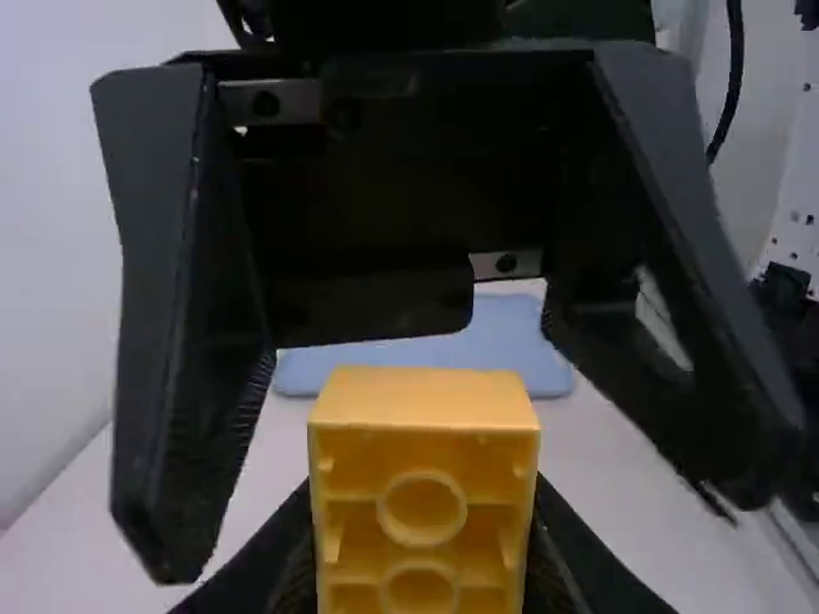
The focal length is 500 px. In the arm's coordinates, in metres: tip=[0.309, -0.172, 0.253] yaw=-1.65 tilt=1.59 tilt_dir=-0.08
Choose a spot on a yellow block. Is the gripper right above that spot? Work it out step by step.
Yellow block: at (424, 416)
Going straight down, the gripper lands at: (422, 493)
Gap right in the picture ≈ 0.003 m
Gap up in the picture ≈ -0.010 m, ignoring height (the point only appears above the landing spot because of the viewpoint)
Picture right, in the arm's axes = (cos(yaw), sin(yaw)) = (cos(-1.65), sin(-1.65)) = (-0.079, -0.997)
Picture up, in the arm's axes = (-sin(yaw), cos(yaw)) = (0.997, -0.079)
Move = gap right × picture right + gap up × picture up = 0.003 × (-0.079, -0.997) + (-0.010) × (0.997, -0.079) = (-0.010, -0.002) m
Target = tip + move = (0.309, -0.172) + (-0.010, -0.002) = (0.299, -0.174) m
Length of the move = √((-0.010)² + (-0.002)²) = 0.010 m
Lined up (within 0.02 m)? 0.010 < 0.02, so yes
